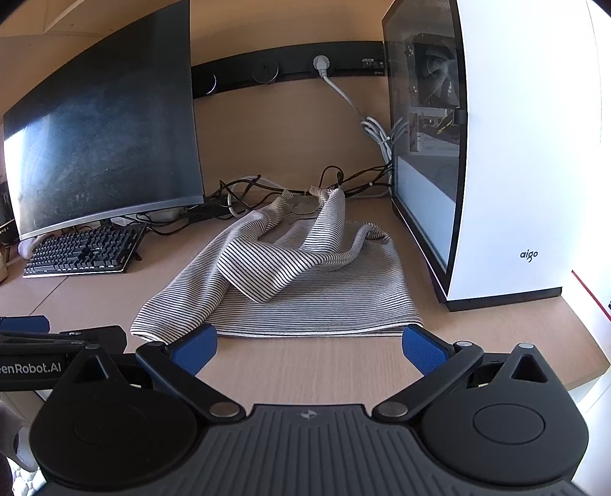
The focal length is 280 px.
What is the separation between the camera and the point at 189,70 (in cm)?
37.0

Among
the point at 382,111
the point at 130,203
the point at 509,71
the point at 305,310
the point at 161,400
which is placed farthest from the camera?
the point at 382,111

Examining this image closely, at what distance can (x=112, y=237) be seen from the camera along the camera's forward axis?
1.610 ft

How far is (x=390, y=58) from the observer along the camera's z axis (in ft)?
1.380

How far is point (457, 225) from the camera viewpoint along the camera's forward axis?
0.254m

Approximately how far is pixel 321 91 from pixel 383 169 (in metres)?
0.223

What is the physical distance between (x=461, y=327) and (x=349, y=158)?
18.20 inches

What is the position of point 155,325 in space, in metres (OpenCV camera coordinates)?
(-0.176, 0.077, 0.284)

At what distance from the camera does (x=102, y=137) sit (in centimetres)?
42.3

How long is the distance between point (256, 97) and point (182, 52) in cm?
22.7

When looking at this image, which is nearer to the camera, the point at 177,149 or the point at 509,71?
the point at 509,71

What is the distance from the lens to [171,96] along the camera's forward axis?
391 millimetres

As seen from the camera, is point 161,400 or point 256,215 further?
point 256,215

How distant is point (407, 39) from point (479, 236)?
12.71 inches

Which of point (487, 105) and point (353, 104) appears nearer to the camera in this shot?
point (487, 105)

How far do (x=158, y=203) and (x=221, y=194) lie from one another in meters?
0.165

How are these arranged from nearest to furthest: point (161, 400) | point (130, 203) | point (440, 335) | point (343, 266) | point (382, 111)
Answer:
point (161, 400) < point (440, 335) < point (343, 266) < point (130, 203) < point (382, 111)

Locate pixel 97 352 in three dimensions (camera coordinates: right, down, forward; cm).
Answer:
(-6.9, 3.1, 6.9)

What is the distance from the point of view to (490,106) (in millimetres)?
185

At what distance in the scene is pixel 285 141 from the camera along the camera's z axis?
60.7 cm

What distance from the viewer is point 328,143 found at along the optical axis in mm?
604

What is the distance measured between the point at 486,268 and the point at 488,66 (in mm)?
205

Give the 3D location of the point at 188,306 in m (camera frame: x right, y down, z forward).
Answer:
(-0.147, 0.059, 0.316)
